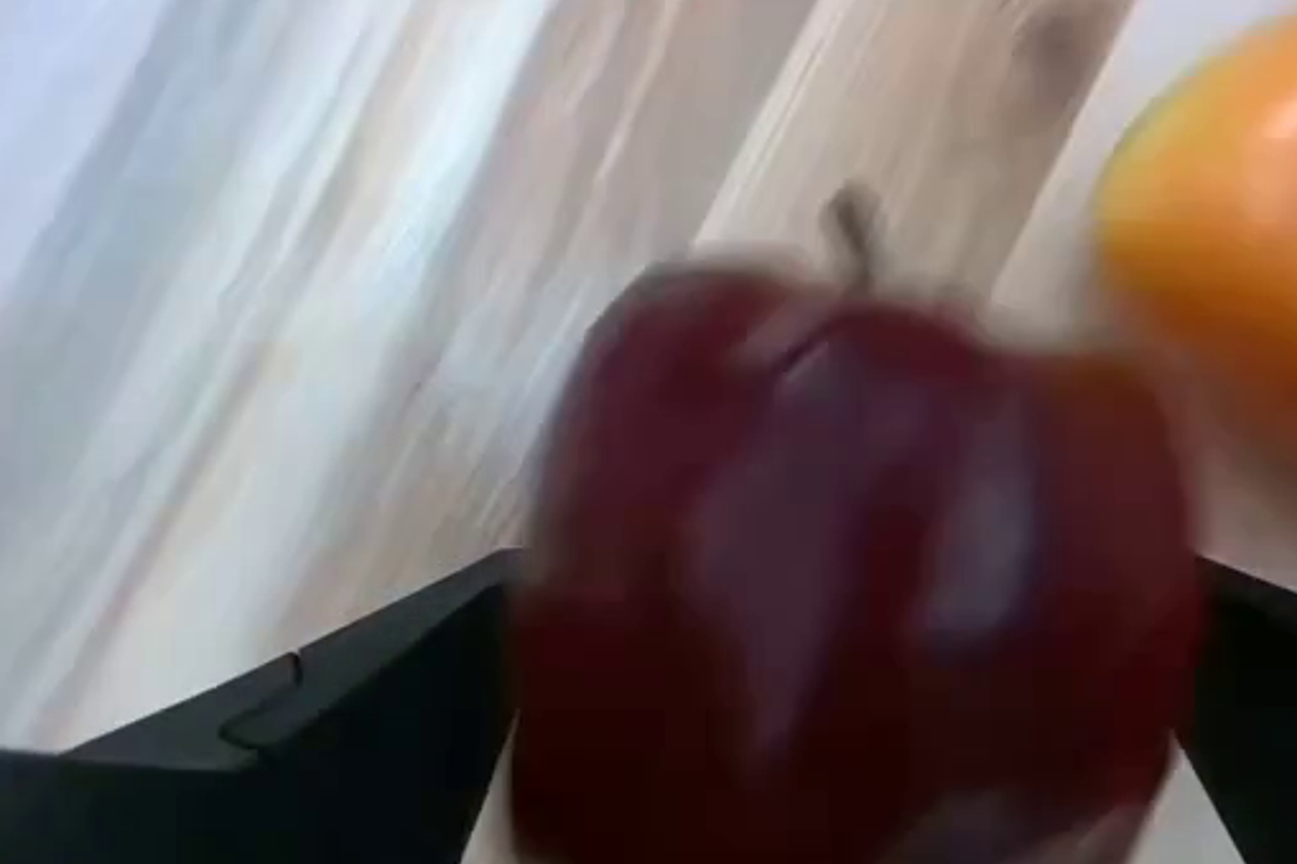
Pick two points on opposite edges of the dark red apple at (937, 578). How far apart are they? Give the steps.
True span ≈ 7.2 cm
Edge pixels: (526, 578), (1196, 578)
Span in the image = 1196 - 526 = 670 px
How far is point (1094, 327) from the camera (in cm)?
12.7
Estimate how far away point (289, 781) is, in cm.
6.0
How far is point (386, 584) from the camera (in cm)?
12.5
